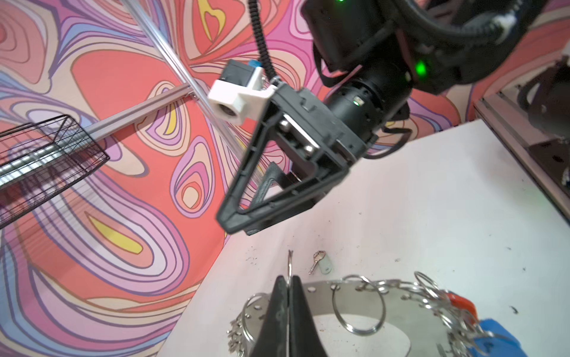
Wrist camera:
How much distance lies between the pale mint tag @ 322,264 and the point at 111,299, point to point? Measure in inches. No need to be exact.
I'd say 19 inches.
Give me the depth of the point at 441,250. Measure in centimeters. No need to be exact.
29 centimeters.
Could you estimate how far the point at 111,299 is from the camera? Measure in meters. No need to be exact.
About 0.46 meters.
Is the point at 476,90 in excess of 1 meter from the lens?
nope
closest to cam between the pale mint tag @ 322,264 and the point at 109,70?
The pale mint tag @ 322,264 is closest.
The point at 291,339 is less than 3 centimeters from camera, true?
nope
